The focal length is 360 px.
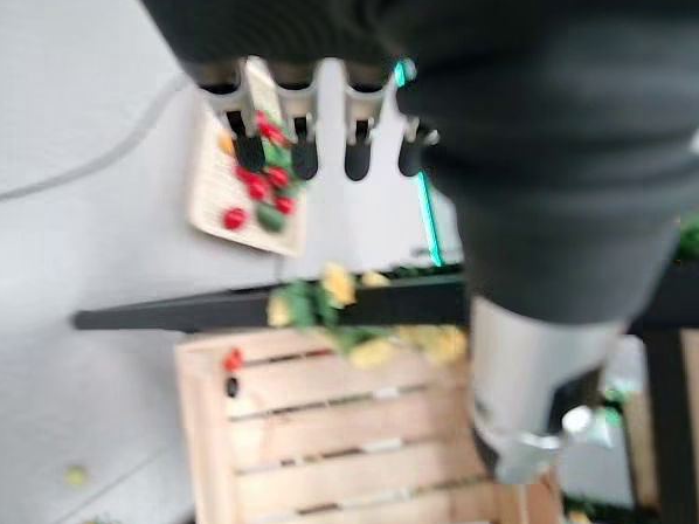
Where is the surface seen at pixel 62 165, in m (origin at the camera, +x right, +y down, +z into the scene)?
(-0.522, -0.175, 0.681)

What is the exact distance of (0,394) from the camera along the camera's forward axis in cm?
55.3

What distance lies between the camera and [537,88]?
55mm

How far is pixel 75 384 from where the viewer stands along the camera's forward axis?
2.093ft

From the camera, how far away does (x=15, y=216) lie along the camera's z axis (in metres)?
0.610

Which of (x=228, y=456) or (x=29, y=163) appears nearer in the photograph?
(x=228, y=456)

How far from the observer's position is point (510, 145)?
66mm

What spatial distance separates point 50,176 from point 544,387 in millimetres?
829

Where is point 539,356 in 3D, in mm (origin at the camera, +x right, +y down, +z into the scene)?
(54, 27, 104)

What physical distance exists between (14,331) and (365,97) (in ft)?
2.350

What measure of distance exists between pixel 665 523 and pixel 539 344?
229 millimetres

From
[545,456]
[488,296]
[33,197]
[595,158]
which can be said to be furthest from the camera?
[33,197]

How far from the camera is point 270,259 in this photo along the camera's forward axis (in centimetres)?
106.8

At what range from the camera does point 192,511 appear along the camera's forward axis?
31.09 inches

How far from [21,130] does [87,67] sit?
0.635ft

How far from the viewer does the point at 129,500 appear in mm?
684

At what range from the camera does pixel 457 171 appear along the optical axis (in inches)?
3.11

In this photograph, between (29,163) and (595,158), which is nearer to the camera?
(595,158)

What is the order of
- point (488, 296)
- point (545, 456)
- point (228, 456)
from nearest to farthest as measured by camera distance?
point (488, 296) → point (545, 456) → point (228, 456)

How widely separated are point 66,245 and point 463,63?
795mm

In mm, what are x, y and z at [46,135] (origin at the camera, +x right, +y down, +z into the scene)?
(-539, -225, 667)

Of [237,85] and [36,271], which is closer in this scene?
[237,85]

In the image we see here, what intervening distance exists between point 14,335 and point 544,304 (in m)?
0.768
